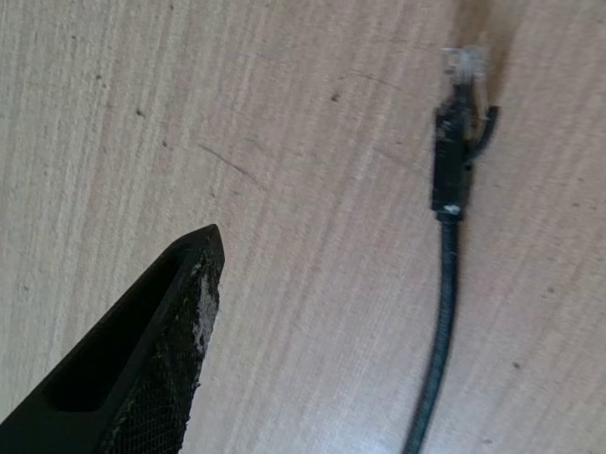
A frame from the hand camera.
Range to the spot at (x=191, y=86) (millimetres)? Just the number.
164

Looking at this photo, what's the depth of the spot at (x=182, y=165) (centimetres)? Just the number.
17.3

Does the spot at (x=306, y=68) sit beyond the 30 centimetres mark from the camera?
No

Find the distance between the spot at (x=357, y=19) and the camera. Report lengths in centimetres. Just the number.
14.7

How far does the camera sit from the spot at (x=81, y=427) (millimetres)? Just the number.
71

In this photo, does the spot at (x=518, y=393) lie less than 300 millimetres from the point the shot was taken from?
Yes

